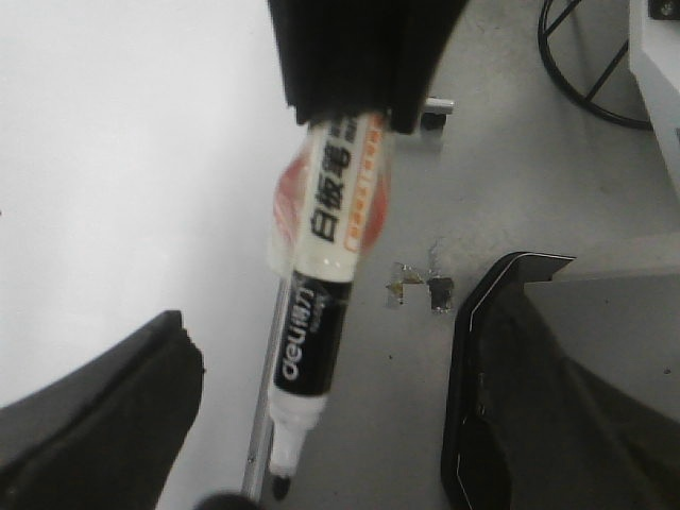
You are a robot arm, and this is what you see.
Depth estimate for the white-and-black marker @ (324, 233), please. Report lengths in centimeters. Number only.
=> 11.9
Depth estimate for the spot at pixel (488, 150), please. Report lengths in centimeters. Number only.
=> 117.4
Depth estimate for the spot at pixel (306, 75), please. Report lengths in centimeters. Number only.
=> 11.2
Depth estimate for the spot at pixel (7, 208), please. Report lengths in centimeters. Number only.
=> 26.4
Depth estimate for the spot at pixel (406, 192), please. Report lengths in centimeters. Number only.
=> 116.1
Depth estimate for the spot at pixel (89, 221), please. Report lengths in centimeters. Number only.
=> 29.6
